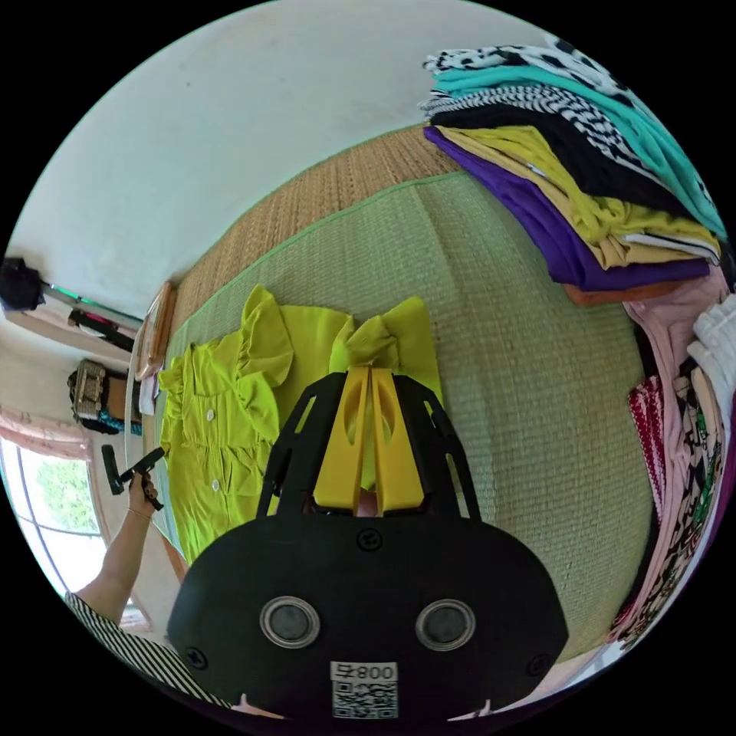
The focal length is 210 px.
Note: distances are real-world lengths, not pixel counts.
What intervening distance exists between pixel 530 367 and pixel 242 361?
13.21 inches

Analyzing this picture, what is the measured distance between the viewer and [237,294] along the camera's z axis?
1.233 feet

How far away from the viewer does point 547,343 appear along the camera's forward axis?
154 millimetres

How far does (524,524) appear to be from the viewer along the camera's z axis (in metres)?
0.132

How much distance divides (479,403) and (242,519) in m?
0.392

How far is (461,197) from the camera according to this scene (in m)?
0.210

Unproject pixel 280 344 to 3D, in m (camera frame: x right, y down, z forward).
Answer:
(-0.118, -0.037, 0.264)

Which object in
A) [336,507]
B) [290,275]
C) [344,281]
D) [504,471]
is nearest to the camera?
[336,507]

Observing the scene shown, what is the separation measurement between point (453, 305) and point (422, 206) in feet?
0.518

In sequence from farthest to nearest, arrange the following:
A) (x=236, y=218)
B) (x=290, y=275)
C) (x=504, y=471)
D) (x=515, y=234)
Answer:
(x=236, y=218) > (x=290, y=275) > (x=515, y=234) > (x=504, y=471)

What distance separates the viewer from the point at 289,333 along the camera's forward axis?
0.270 metres

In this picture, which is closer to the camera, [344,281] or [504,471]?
[504,471]

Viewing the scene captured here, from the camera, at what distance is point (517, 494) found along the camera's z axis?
14.3 cm

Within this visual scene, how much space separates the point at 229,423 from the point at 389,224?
0.391m

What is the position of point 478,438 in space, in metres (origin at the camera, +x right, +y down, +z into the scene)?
(0.092, 0.057, 0.167)

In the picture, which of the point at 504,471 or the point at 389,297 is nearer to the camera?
the point at 504,471

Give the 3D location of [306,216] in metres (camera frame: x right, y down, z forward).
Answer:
(-0.122, -0.293, 0.329)

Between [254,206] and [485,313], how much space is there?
658mm

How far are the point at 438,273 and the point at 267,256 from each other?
1.085 ft

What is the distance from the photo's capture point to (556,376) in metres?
0.146

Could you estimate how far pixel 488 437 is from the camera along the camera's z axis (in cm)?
16.3

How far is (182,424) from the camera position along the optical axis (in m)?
0.397

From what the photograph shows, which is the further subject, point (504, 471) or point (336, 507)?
point (504, 471)
